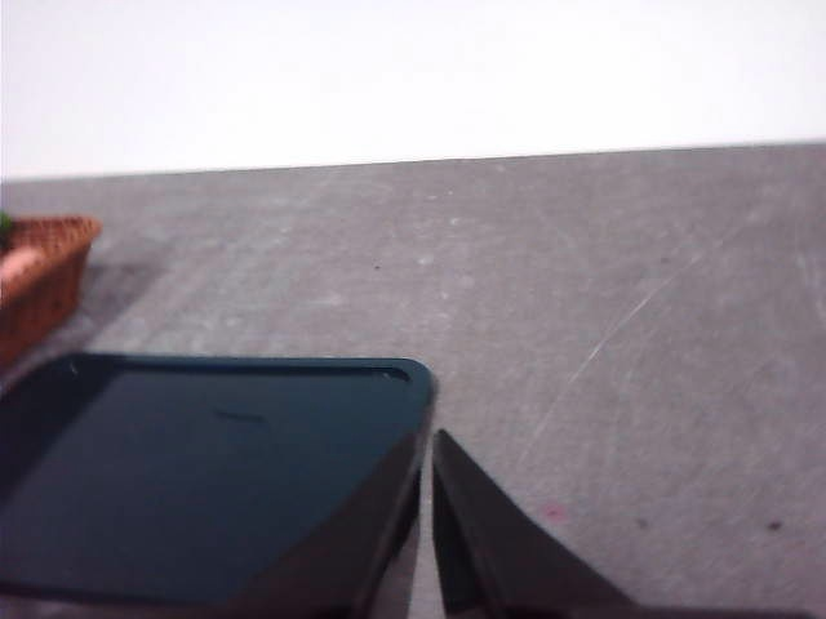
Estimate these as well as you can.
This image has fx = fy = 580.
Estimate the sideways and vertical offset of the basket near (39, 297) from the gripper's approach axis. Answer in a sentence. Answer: Move the gripper 26.9 centimetres to the left and 6.9 centimetres down.
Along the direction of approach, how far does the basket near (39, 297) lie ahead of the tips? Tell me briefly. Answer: Something like 28.0 centimetres.
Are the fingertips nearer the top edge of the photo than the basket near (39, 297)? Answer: No.
